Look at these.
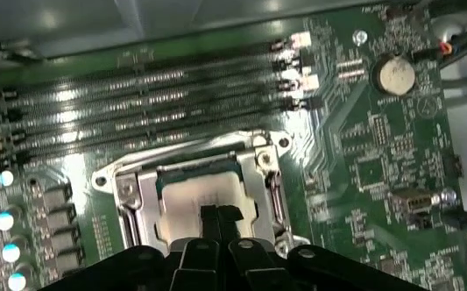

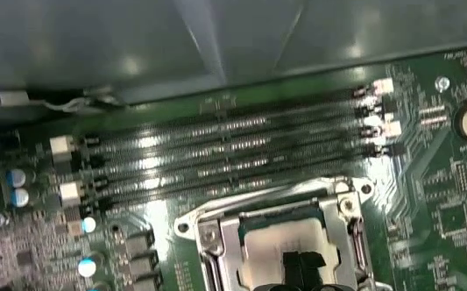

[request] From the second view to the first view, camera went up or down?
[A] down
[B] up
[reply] [A] down
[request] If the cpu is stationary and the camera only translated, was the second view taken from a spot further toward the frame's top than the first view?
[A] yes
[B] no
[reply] [A] yes
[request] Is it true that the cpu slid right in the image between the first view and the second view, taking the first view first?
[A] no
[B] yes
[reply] [B] yes
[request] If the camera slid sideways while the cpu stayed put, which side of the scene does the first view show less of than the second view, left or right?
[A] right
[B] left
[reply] [B] left
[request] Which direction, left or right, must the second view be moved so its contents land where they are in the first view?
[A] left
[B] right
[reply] [A] left
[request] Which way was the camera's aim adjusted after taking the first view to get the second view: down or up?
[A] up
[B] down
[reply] [A] up
